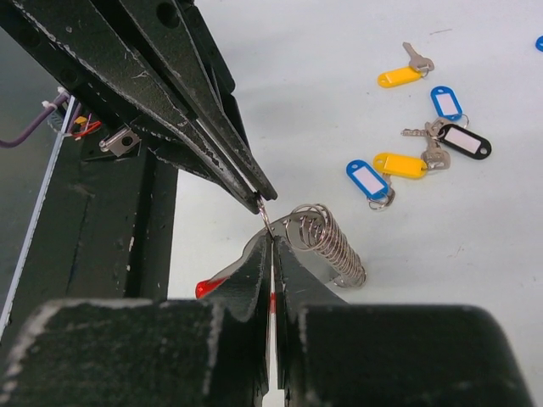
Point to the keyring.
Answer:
(326,242)

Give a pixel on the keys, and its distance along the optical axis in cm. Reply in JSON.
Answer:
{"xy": [399, 163], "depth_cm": 30.9}

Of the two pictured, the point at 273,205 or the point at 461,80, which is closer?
the point at 273,205

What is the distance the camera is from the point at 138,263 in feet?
1.066

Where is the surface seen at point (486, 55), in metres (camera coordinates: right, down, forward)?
(0.228, -0.162, 0.353)

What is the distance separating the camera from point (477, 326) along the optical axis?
3.3 centimetres

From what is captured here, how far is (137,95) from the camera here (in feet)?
0.407

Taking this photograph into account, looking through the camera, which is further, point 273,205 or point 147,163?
point 147,163

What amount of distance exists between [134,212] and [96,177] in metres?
0.074

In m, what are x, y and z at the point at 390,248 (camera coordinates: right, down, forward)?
(0.098, 0.037, 0.282)

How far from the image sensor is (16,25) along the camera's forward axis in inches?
4.84

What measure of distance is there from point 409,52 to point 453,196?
185mm

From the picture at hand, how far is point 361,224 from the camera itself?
0.297m

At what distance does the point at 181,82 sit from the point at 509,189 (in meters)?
0.290

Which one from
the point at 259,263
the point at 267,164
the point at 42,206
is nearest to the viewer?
the point at 259,263

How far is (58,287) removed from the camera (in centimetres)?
31.9

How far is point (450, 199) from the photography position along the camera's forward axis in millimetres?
291

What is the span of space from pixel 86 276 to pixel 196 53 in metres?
0.275

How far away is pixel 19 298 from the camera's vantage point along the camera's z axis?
32.0cm
